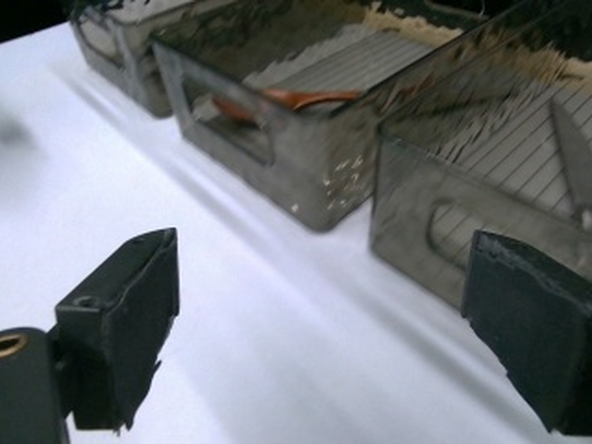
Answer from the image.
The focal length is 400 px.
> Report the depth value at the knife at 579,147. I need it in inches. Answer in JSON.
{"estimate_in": 10.4}
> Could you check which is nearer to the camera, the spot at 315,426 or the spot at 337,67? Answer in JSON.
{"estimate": "spot at 315,426"}
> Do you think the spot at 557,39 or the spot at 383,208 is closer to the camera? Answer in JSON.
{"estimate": "spot at 383,208"}
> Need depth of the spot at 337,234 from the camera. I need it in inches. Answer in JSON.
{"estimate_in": 8.9}
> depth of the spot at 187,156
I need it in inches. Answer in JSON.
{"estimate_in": 11.3}
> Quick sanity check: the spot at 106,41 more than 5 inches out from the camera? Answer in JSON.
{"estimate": true}
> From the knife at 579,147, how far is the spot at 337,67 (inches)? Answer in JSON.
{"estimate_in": 7.8}
